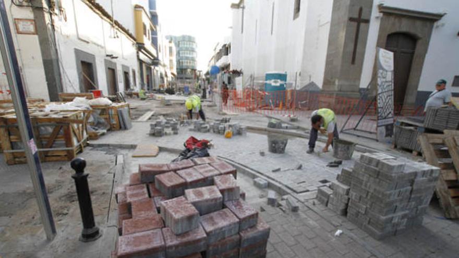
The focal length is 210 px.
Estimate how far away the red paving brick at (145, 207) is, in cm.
209.8
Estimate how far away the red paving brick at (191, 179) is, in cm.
244.9
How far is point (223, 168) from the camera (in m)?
2.781
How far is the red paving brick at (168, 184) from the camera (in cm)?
229.7
